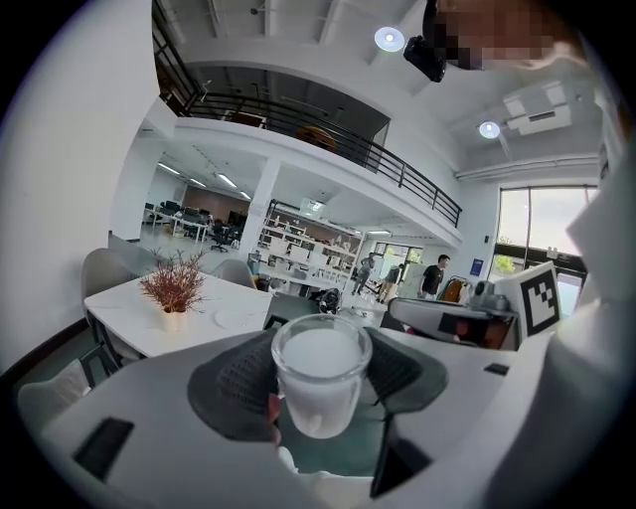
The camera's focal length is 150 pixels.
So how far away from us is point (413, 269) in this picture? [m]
4.69 m
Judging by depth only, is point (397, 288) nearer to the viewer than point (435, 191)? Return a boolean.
false
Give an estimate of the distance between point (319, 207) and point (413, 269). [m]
4.06 m
